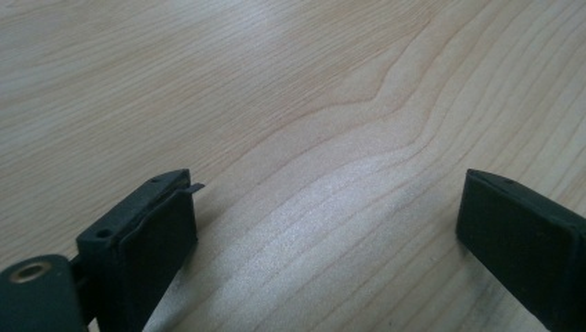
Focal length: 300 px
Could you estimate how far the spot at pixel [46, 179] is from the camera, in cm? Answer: 10.9 centimeters
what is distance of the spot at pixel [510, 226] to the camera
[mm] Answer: 69 millimeters
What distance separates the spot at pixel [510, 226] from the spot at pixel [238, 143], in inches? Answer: 3.5 inches
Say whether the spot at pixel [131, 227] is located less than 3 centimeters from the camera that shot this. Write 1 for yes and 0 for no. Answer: 0
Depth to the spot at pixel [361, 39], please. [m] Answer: 0.140 meters
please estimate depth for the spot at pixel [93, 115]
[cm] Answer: 12.1 centimeters
